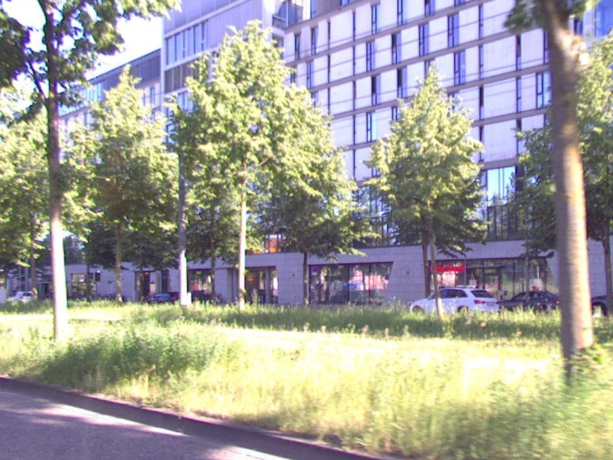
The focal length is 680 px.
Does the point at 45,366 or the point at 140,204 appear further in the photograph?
the point at 140,204

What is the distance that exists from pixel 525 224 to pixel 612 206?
217 inches

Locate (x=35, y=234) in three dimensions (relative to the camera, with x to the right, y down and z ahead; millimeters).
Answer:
(-15713, 324, 42631)

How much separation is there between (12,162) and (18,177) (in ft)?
2.78

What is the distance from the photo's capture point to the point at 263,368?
877 centimetres

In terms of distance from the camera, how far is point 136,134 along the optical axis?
115 ft

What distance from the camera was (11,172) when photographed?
1610 inches

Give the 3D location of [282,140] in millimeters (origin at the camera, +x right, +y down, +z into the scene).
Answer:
(-835, -3350, 26915)

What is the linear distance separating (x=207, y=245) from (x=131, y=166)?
18.2 meters

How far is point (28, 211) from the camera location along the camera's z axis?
41767mm

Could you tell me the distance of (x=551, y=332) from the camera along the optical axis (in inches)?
593

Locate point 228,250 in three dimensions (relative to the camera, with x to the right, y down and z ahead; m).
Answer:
(-5.36, 1.41, 49.22)

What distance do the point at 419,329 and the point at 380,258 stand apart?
125ft

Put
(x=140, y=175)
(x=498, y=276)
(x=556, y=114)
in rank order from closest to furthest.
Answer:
(x=556, y=114)
(x=140, y=175)
(x=498, y=276)

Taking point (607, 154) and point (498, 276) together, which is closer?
point (607, 154)

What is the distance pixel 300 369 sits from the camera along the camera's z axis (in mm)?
8937

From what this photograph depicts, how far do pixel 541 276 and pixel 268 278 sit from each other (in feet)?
99.4

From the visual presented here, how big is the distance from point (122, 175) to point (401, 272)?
85.8ft

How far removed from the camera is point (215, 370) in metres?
8.06

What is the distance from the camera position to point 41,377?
32.1 ft

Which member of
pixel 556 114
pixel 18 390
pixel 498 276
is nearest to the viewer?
pixel 556 114

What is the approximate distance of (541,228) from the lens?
30319 mm
